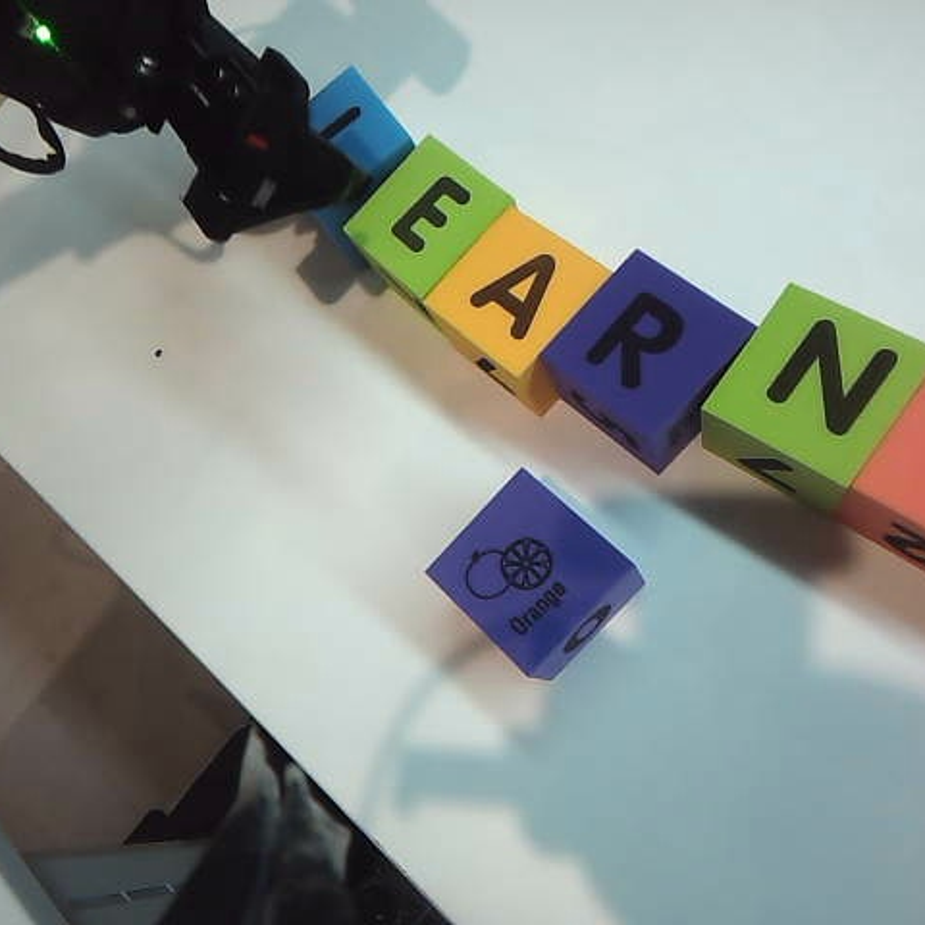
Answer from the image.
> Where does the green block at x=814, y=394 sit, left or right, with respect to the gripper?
Right.
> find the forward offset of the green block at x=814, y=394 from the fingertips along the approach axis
About 19.6 centimetres.
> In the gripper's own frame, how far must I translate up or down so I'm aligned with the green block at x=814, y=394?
4.9 centimetres down.
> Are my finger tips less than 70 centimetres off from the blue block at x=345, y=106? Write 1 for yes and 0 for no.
1
